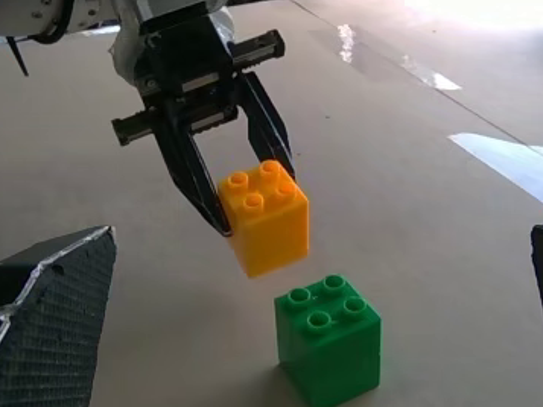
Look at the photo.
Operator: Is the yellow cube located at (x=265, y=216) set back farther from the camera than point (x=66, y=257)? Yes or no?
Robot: Yes.
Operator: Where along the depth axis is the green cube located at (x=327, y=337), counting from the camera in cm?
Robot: Approximately 22.1 cm.
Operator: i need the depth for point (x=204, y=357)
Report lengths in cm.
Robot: Approximately 26.7 cm.
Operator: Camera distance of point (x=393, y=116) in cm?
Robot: Approximately 45.2 cm.
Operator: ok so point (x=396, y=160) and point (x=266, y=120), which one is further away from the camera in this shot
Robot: Point (x=396, y=160).
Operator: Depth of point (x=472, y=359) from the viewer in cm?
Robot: Approximately 25.6 cm.
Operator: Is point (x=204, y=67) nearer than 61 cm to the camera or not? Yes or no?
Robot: Yes.
